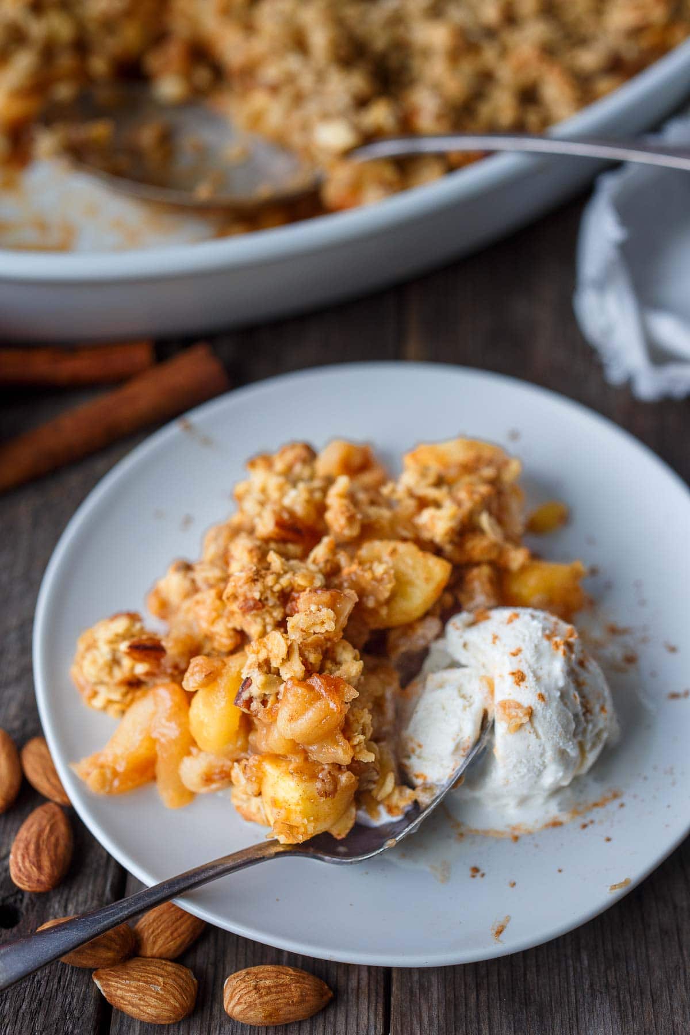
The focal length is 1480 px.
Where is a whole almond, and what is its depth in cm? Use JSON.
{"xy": [273, 995], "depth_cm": 33.1}
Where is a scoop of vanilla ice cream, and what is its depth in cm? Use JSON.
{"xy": [522, 705], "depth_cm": 32.9}
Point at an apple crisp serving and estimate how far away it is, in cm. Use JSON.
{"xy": [309, 629], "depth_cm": 32.5}
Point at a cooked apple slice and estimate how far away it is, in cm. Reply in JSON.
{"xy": [171, 742], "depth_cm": 33.9}
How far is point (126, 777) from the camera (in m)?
0.344
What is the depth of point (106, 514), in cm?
39.7
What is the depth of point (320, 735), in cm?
31.9
